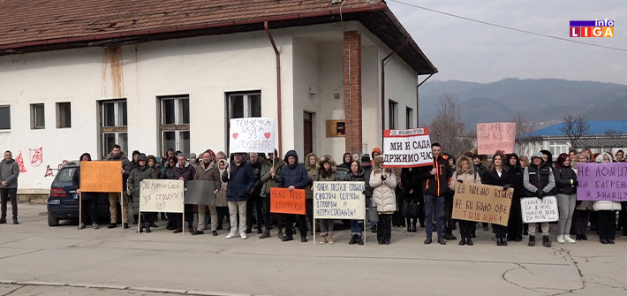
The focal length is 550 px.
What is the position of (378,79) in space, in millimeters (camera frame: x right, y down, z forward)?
(2138, -2269, 18080)

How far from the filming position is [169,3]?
1804cm

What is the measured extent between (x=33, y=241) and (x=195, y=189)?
346cm

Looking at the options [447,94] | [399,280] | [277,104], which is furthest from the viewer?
[447,94]

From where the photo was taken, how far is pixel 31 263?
29.8 feet

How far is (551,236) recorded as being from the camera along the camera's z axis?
37.6 feet

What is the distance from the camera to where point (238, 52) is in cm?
1633

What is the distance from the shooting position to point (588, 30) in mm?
18253

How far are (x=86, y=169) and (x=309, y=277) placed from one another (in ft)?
24.5

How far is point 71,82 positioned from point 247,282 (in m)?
13.6

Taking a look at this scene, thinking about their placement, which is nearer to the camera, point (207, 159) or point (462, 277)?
point (462, 277)

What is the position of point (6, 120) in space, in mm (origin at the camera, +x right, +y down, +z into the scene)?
(-10921, -974, 19532)

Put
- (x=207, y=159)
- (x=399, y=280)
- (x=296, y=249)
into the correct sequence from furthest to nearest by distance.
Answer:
(x=207, y=159) → (x=296, y=249) → (x=399, y=280)

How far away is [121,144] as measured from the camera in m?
18.2

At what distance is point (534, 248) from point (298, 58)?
8979 millimetres

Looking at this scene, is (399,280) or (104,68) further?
(104,68)

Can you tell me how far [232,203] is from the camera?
11.5 metres

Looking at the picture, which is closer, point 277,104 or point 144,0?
point 277,104

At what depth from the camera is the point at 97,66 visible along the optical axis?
18.0 meters

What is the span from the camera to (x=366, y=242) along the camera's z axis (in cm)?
1090

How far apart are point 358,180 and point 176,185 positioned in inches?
162

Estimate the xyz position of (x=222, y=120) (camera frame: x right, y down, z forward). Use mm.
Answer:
(-2724, -824, 16516)

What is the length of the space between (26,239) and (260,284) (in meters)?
6.87
